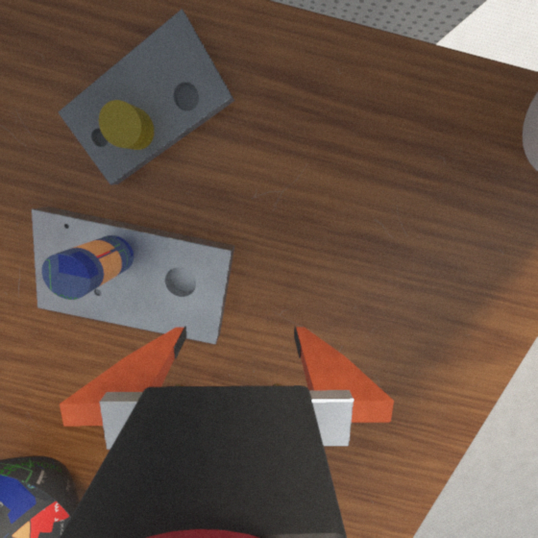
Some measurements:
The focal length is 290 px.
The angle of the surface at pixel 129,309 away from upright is 90 degrees.
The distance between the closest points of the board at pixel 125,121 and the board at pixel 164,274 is 0.033 m.
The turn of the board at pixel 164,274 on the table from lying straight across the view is 11 degrees.
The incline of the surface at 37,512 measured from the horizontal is 43 degrees.
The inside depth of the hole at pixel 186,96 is 0.009 m.
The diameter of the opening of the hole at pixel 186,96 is 0.020 m.
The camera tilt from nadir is 18 degrees.
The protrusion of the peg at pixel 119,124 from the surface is 0.022 m.
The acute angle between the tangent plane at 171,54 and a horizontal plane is 0 degrees.
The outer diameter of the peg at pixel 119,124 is 0.032 m.
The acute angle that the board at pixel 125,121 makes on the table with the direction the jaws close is 32 degrees.
